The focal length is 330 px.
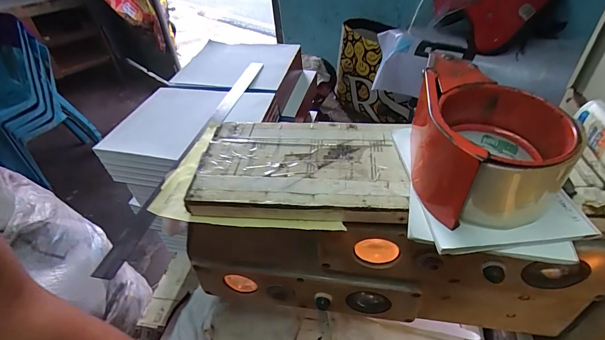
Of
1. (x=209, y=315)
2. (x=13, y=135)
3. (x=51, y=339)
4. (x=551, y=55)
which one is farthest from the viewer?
(x=13, y=135)

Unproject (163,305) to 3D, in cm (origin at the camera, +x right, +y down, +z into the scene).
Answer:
(-20.9, 20.3, 50.3)

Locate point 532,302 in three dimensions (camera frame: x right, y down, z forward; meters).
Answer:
(0.210, 0.121, 0.306)

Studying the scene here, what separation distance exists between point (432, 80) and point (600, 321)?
26.3 centimetres

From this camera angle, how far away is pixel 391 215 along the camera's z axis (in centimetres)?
23.8

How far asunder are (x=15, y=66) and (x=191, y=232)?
7.890 ft

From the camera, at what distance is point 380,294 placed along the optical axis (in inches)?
12.65

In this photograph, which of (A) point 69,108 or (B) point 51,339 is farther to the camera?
(A) point 69,108

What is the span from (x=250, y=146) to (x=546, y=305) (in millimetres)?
305

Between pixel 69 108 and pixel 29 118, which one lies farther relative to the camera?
pixel 69 108

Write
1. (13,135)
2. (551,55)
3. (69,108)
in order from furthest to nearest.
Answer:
(69,108), (13,135), (551,55)

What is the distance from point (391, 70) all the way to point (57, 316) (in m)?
0.847

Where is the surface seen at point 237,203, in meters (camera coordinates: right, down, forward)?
(-0.049, 0.025, 0.250)

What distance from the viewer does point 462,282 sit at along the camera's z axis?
0.292 m

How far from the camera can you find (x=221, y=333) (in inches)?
17.13

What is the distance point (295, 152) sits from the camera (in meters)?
0.288

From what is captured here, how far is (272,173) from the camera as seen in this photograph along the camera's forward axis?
0.269 m

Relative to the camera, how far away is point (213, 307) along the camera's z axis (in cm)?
48.5

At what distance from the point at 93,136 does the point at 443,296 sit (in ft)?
8.718

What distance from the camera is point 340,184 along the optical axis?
25.4cm

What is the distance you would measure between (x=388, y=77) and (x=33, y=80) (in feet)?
7.178

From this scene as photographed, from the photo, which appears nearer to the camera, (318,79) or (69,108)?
(318,79)

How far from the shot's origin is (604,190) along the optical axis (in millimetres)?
234
